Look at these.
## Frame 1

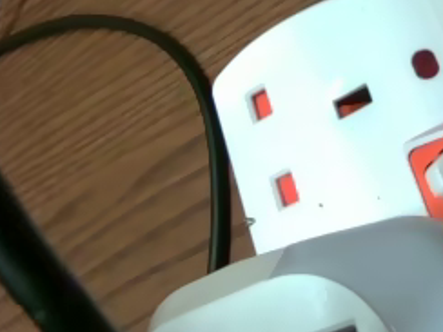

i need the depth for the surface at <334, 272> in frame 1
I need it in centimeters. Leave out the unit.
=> 8.7
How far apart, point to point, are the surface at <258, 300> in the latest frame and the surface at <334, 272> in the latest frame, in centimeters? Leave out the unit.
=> 1.4
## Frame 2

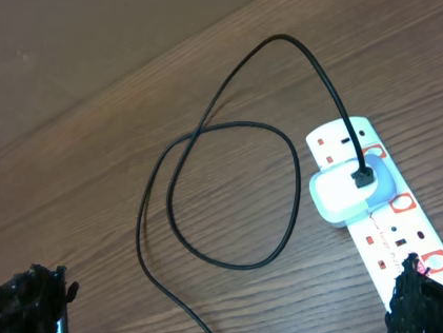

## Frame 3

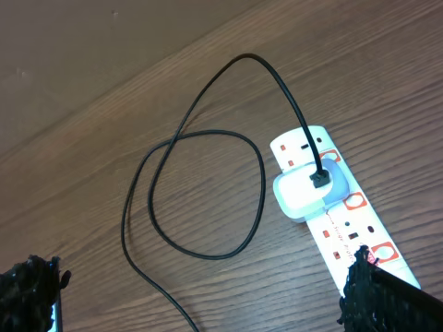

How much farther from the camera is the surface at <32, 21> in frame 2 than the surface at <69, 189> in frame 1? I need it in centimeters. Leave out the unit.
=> 23.4
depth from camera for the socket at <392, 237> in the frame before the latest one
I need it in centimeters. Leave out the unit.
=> 29.2
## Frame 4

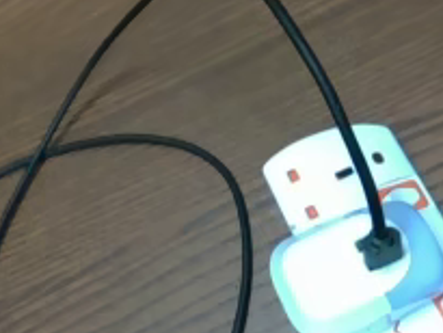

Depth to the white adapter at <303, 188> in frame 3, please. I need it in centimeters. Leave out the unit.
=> 29.9
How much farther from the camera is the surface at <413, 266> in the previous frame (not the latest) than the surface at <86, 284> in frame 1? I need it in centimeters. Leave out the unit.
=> 8.4
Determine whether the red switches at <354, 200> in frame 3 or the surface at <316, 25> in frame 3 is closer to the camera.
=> red switches at <354, 200> in frame 3
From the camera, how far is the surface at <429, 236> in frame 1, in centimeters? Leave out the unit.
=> 8.5
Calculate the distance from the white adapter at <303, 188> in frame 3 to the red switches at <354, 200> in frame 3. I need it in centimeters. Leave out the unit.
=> 5.7
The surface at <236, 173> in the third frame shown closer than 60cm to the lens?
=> Yep
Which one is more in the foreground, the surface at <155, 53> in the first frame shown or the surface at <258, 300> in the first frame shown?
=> surface at <258, 300> in the first frame shown
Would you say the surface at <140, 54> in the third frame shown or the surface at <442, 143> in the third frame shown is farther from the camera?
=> surface at <140, 54> in the third frame shown
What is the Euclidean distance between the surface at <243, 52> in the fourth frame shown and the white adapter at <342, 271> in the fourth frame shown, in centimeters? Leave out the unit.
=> 17.9
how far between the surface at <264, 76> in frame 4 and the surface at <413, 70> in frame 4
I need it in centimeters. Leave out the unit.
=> 8.1
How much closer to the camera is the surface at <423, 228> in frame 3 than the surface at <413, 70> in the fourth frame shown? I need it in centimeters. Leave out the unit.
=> 9.8
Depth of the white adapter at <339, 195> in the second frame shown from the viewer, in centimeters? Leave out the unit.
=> 29.2
